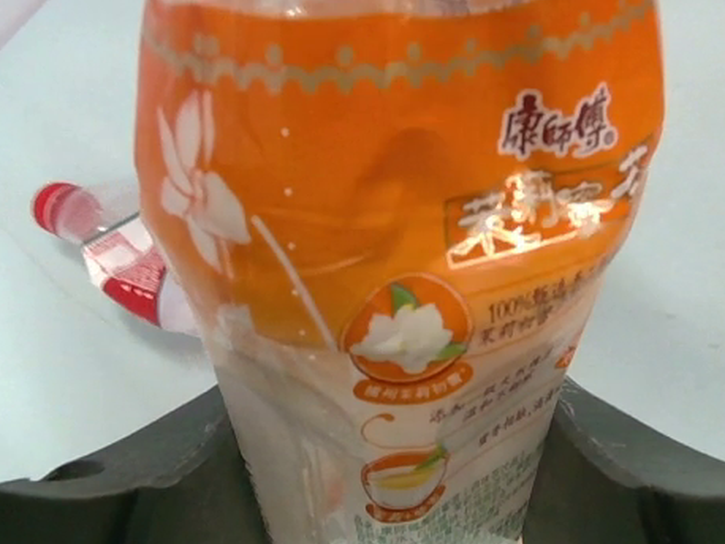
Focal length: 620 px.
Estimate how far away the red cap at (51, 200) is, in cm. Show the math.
True size ≈ 2.9 cm
Edge pixels: (39, 224), (62, 182)
Size in the image = √((62 − 39)² + (224 − 182)²) = 48 px
Depth = focal length × true size / size in the image = 620 × 2.9 / 48 = 37.5 cm
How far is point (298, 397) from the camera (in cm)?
7.4
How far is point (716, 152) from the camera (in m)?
0.29
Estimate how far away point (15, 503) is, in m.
0.04
